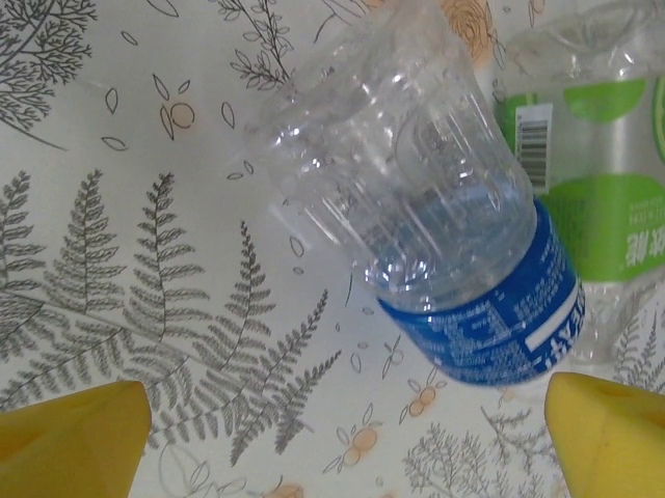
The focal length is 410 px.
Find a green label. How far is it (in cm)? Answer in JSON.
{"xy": [608, 187], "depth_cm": 14.1}
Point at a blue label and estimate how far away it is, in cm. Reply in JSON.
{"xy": [485, 324], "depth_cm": 11.7}
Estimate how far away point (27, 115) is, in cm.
11.0
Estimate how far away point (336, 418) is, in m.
0.177
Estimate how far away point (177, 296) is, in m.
0.137
